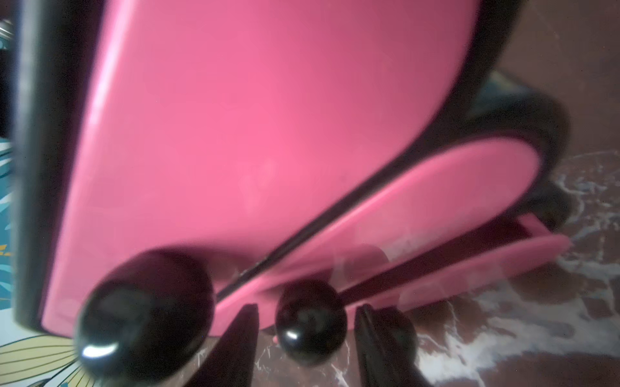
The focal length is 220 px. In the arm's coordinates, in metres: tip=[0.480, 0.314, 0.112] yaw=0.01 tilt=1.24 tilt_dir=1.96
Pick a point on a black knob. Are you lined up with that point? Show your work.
Black knob: pixel (310, 323)
Spot straight below the gripper: (305, 314)
Error right in the image ≈ 0.008 m
Error up in the image ≈ -0.004 m
Image right, in the arm's axes = (cos(yaw), sin(yaw)) = (cos(0.01), sin(0.01)) = (1.000, 0.010)
Image up, in the arm's axes = (-sin(yaw), cos(yaw)) = (-0.010, 1.000)
Move = error right × image right + error up × image up = 0.008 × (1.000, 0.010) + (-0.004) × (-0.010, 1.000) = (0.008, -0.004) m
Goal = tip + move = (0.480, 0.314) + (0.008, -0.004) = (0.488, 0.310) m
Distance to move = √(0.008² + (-0.004)²) = 0.009 m
Lined up (within 0.02 m)? 0.009 < 0.02, so yes
